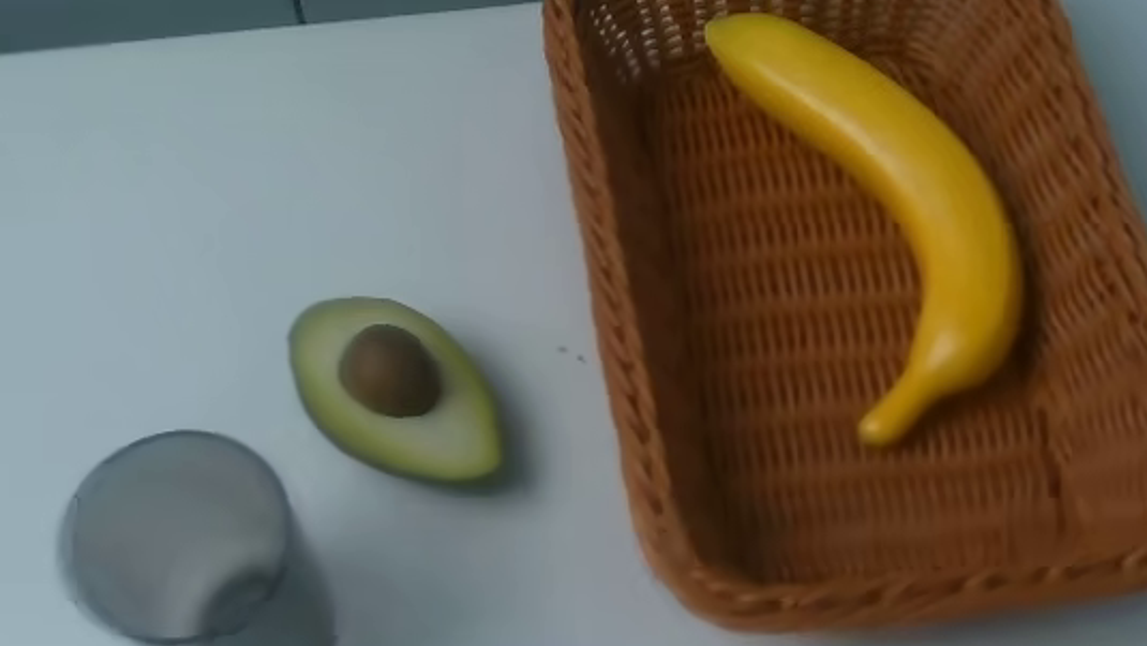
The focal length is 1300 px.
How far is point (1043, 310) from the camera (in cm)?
49.4
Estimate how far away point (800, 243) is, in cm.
53.0
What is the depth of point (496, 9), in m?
0.60
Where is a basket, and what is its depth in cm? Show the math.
Position in the image: (635, 408)
Edges: (595, 317), (1139, 218)
Size in the image = sqrt((1139 - 595)^2 + (317 - 218)^2) = 553 px
Physical size: about 19.4 cm
Depth = focal length * physical size / size in the image = 1300 * 19.4 / 553 = 45.6 cm
